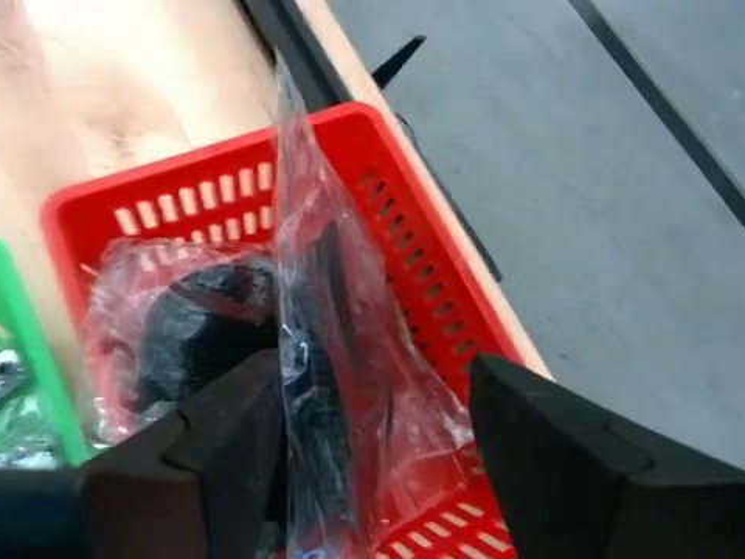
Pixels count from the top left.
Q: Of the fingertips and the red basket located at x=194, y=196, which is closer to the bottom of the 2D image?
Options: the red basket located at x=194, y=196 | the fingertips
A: the fingertips
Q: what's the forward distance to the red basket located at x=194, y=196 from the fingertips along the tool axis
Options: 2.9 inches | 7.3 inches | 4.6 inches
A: 2.9 inches
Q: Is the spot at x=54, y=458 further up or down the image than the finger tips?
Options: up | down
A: down
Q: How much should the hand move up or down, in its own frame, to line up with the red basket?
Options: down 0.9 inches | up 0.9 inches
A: up 0.9 inches
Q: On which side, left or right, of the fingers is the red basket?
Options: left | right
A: left
